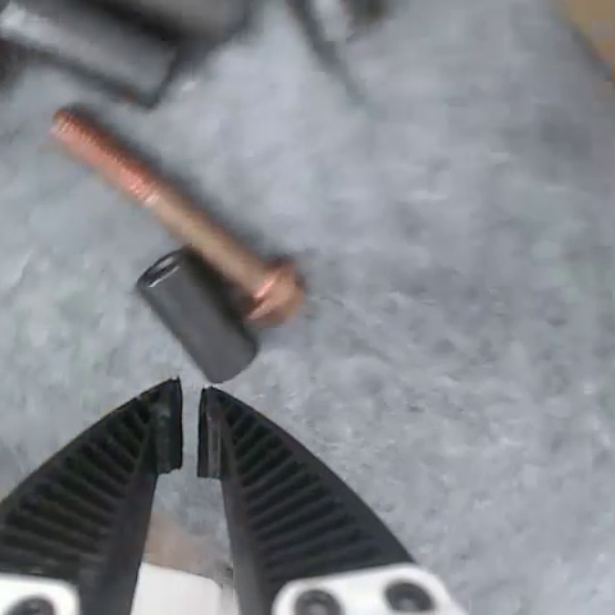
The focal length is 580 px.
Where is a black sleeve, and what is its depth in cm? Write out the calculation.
Position in the image: (199, 328)
Endpoints: (156, 262), (243, 371)
Apparent size = sqrt((243 - 156)**2 + (371 - 262)**2) = 139 px
Physical size ~ 3.7 cm
Distance = focal length * physical size / apparent size = 580 * 3.7 / 139 = 15.4 cm
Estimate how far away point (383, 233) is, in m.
0.153
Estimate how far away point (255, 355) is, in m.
0.156
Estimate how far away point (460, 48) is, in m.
0.137
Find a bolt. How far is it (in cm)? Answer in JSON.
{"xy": [178, 218], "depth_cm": 14.4}
